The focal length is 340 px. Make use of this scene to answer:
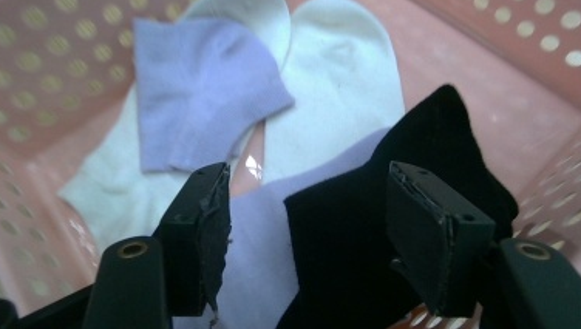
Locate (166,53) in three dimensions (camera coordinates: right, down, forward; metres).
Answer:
(-0.068, -0.061, 0.181)

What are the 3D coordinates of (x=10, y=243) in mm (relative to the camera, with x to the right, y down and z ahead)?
(-112, 32, 129)

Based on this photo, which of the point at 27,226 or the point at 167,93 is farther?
the point at 167,93

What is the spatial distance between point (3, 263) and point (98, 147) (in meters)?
0.08

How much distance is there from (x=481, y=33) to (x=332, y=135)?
0.393ft

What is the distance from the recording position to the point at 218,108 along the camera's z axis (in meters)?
0.18

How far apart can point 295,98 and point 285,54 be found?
0.03m

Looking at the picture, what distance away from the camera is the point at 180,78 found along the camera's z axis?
183mm

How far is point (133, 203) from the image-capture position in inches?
6.70

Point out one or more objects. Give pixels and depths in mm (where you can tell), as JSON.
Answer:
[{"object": "lilac sock", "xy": [201, 91], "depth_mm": 184}, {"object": "black sock", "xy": [354, 238]}]

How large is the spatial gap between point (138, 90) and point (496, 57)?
215 millimetres

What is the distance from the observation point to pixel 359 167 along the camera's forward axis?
170 mm

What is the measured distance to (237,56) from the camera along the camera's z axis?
0.20 meters

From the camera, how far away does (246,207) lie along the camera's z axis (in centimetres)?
16.7

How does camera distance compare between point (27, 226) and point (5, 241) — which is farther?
point (27, 226)

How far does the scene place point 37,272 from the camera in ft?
0.43

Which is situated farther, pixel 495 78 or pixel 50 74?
pixel 495 78

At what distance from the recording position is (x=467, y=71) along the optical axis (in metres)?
0.21
